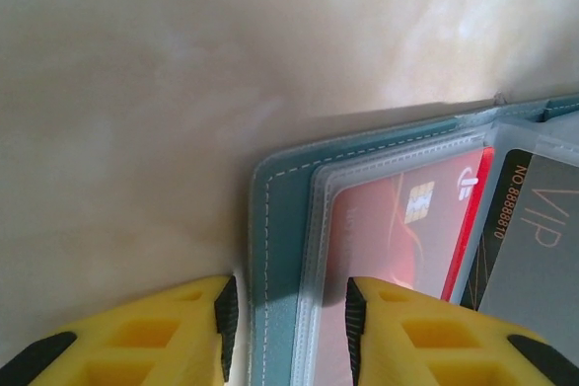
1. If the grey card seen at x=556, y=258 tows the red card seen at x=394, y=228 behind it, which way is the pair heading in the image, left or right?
right
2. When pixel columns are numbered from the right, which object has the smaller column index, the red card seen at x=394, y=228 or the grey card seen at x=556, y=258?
the grey card
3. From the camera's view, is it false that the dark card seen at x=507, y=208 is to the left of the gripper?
yes
